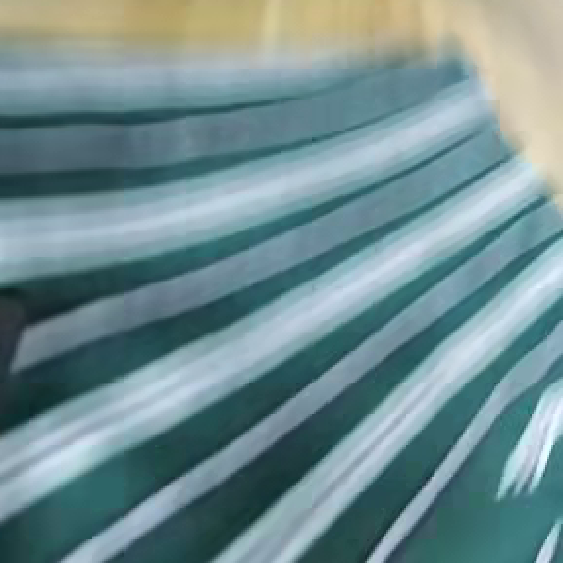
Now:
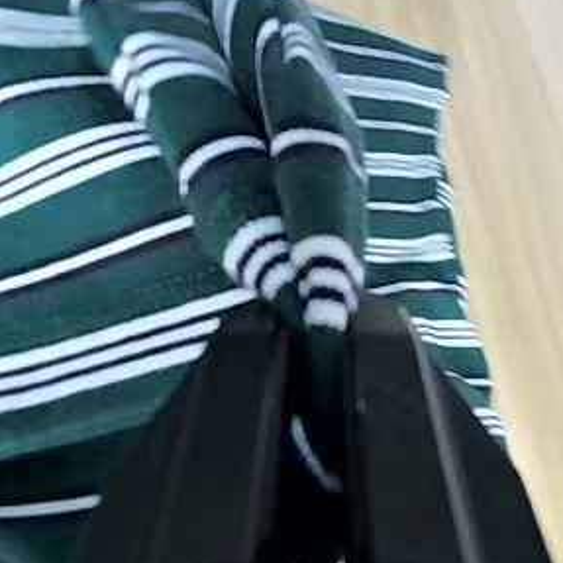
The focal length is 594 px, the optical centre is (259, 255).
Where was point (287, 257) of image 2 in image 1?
moved
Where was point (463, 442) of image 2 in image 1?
on the gripper
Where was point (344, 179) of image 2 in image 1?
moved
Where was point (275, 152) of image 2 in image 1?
moved
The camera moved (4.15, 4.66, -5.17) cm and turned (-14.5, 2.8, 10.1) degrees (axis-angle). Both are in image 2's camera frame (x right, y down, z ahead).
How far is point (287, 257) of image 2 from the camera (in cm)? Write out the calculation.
Match in image 1: it moved, so can't triangulate
Estimated depth ~ 8.4 cm
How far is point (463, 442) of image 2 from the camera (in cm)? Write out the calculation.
Match in image 1: it moves with the camera, so can't triangulate
Estimated depth ~ 6.4 cm
